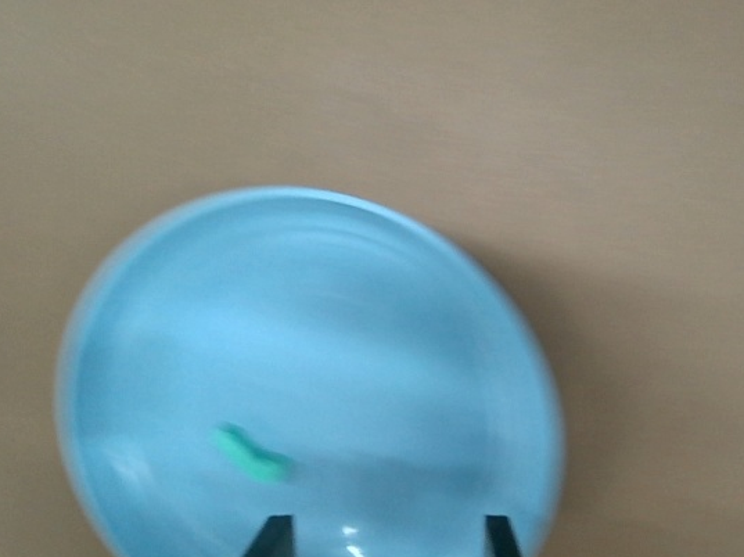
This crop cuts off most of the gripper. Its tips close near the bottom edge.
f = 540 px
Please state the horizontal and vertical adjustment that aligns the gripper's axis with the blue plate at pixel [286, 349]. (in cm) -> 4.5 centimeters left, 5.3 centimeters up
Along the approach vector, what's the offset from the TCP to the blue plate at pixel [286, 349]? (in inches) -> ~2.3 inches
